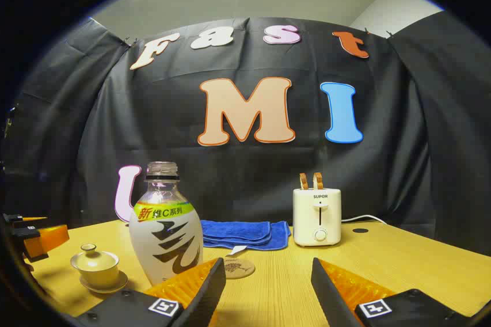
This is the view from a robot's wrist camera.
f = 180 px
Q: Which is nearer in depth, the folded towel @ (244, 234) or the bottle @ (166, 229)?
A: The bottle
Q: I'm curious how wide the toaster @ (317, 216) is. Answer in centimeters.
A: Approximately 11.6 centimeters
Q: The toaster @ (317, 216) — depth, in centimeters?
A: Approximately 41.4 centimeters
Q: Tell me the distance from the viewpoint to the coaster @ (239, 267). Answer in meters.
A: Approximately 0.317 meters
